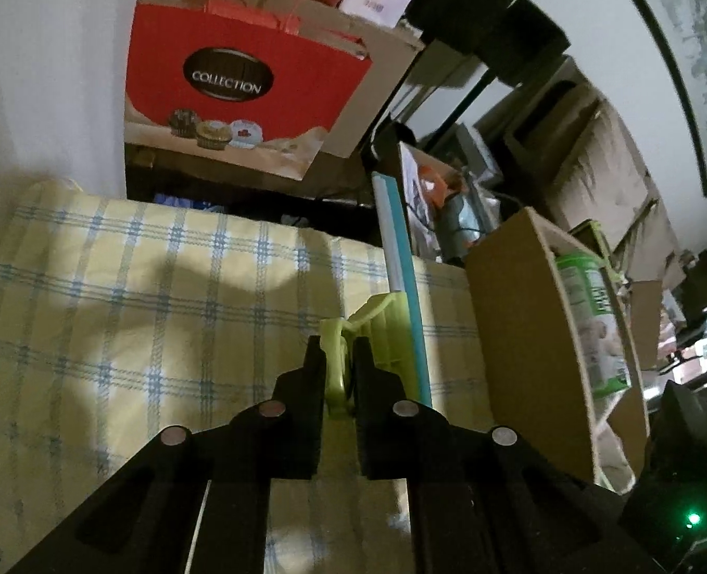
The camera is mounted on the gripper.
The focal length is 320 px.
From where the camera sits, does the spot at (543, 387) lie nearer than the spot at (418, 329)? (yes/no) -> no
Give me the depth of the spot at (310, 537). Answer in cm. Reply in plain English. -> About 14.1 cm.
Depth of the spot at (477, 316) from the viewer? Answer in cm. Reply in plain English. -> That's 28.6 cm.
Has the spot at (108, 224) got more than 9 cm of space between it and the camera? (yes/no) -> yes
The spot at (135, 77) — depth? Answer in cm. Reply in plain English. -> 27.1 cm.
Please report the distance between the lens and the spot at (403, 148). Answer in cm. Reply in plain English. -> That's 57.3 cm.
